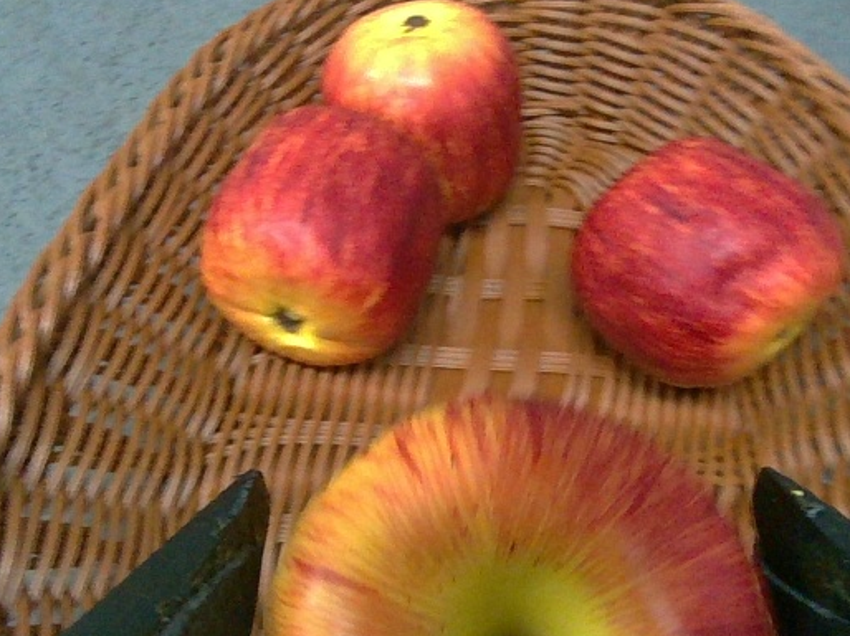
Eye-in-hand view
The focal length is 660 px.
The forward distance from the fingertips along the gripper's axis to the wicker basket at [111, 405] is 6.8cm.
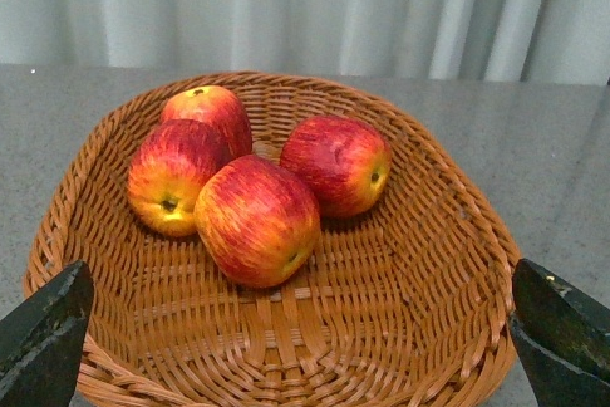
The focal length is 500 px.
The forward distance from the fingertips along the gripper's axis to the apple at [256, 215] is 13.4cm.
